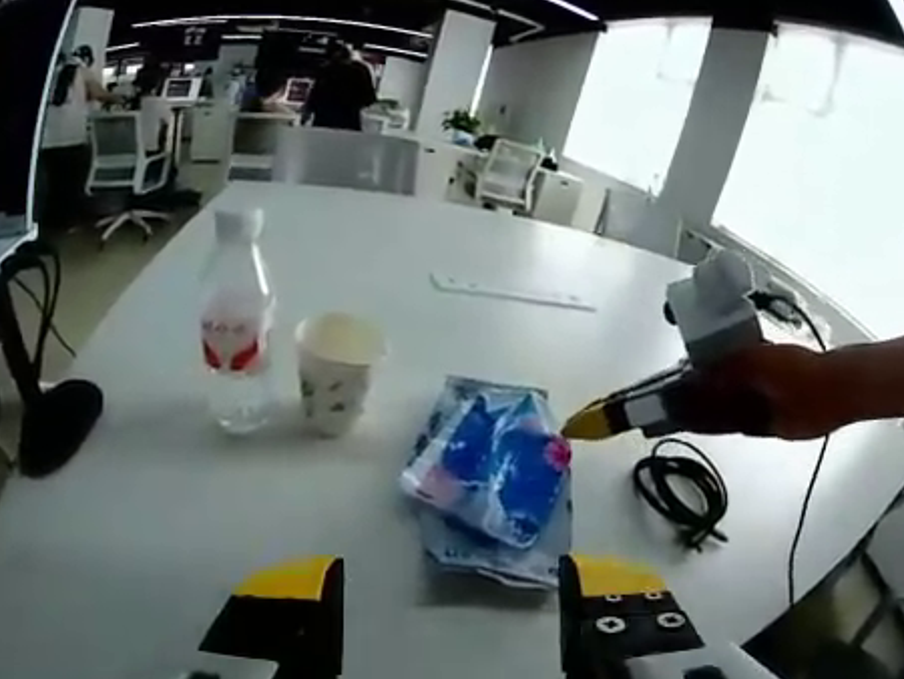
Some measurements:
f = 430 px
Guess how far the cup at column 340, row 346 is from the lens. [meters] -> Around 0.337 m
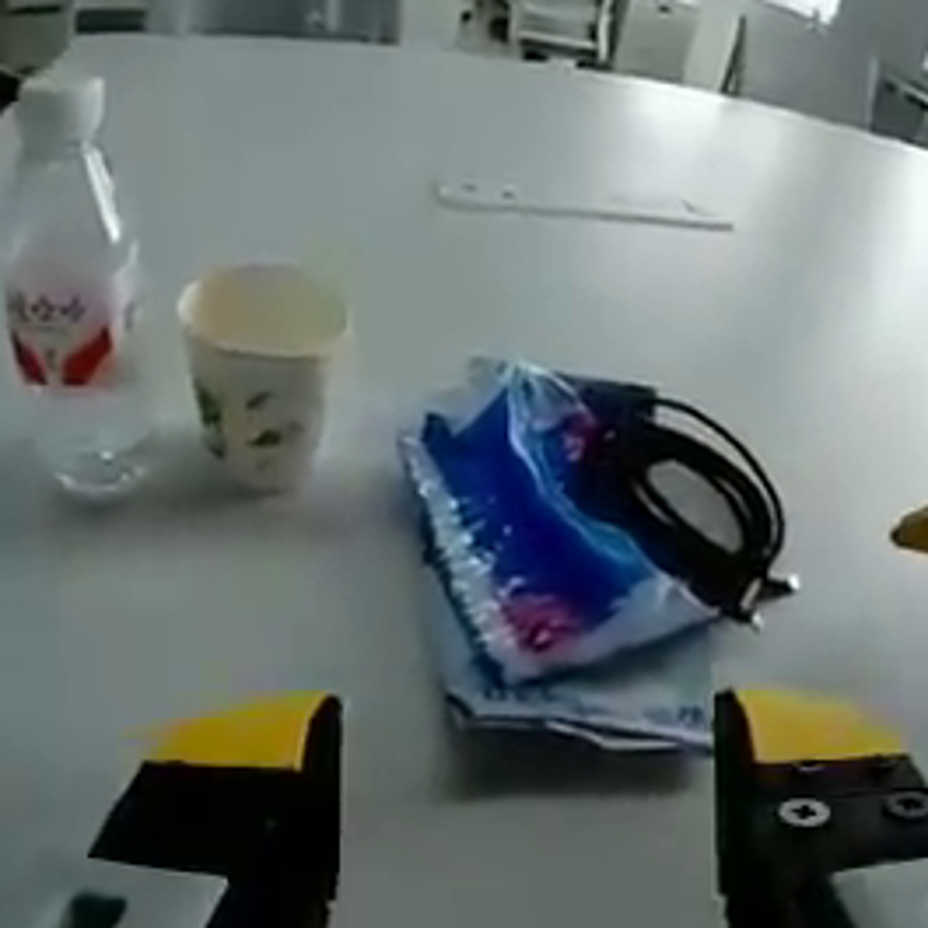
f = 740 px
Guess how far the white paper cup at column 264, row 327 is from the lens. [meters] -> Around 0.305 m
